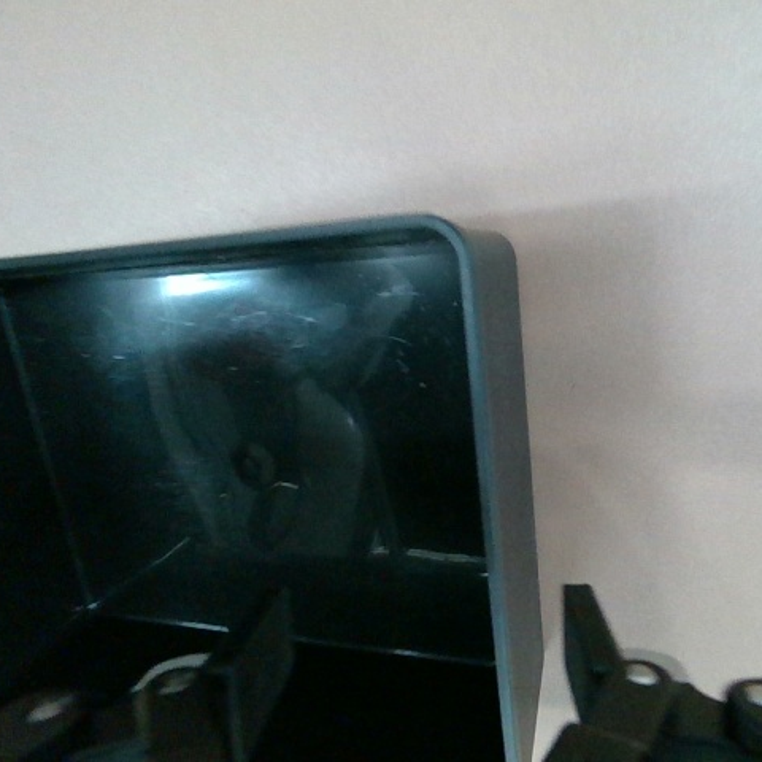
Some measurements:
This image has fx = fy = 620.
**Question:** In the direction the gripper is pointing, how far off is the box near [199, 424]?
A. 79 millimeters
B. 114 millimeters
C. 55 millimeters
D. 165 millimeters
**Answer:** D

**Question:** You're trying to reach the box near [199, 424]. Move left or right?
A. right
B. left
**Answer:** B

